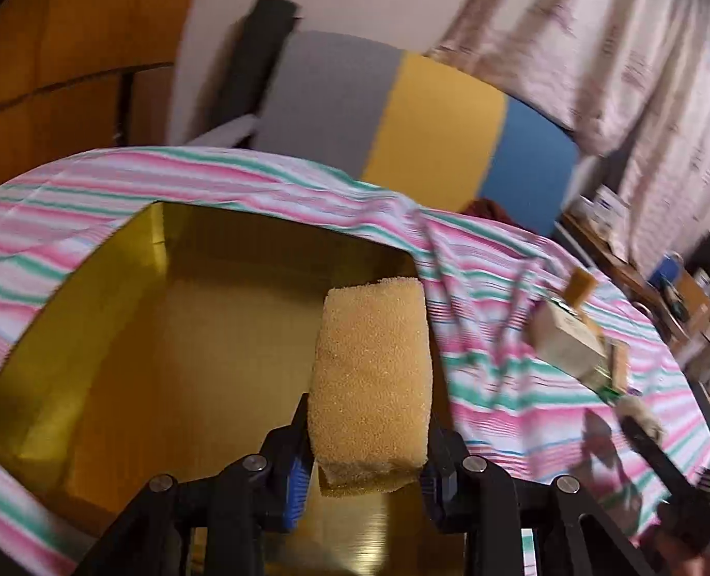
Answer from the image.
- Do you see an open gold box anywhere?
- yes
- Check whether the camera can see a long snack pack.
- no
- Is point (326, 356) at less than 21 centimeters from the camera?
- yes
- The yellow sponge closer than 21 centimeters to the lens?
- yes
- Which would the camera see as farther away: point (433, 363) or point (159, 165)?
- Of point (433, 363) and point (159, 165), the one with the larger depth is point (159, 165).
